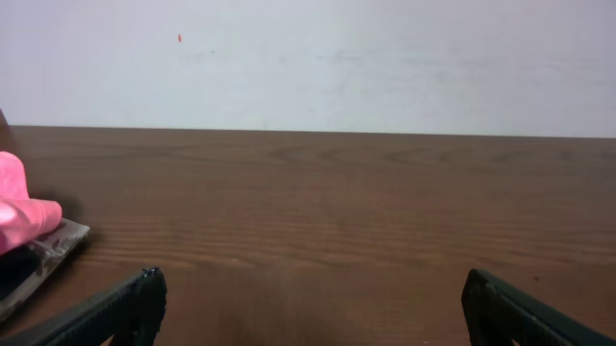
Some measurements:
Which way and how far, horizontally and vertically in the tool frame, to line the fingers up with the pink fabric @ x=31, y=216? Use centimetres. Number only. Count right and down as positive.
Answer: -21.9, 6.5
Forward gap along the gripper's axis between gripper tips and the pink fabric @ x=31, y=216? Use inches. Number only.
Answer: 5.2
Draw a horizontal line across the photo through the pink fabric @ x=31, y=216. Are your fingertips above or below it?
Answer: below
